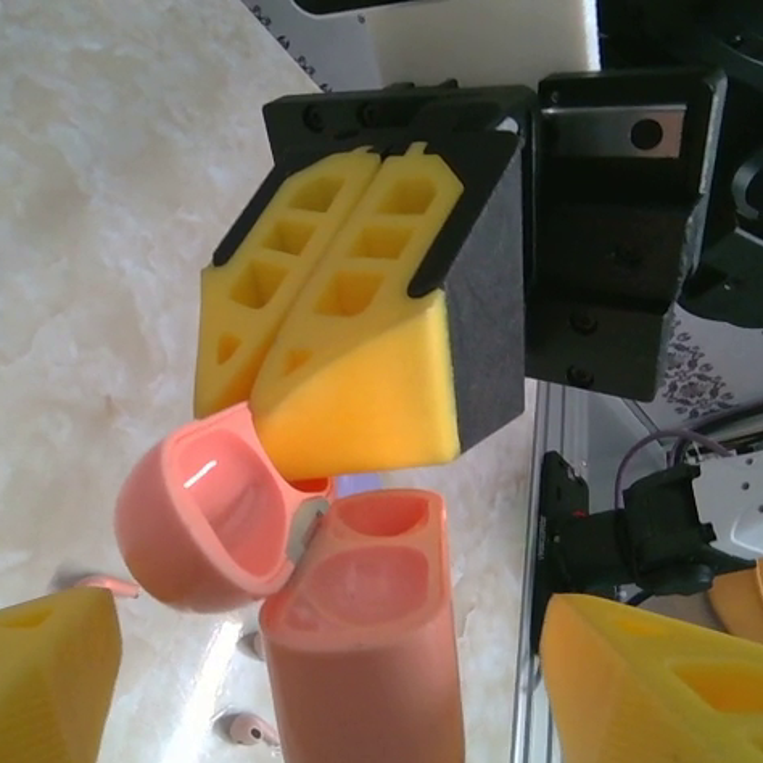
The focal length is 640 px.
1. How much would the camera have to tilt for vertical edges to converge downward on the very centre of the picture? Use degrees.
~53 deg
